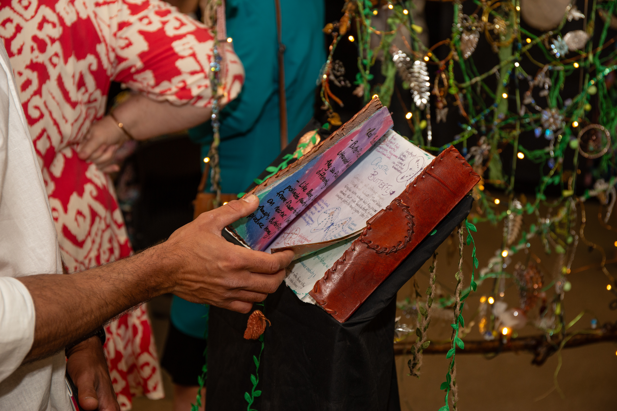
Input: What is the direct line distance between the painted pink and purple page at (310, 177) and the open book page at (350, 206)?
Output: 6 cm
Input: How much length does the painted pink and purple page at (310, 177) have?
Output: 21 cm
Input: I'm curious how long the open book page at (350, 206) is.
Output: 21 cm
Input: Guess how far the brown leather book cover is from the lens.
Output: 58 cm
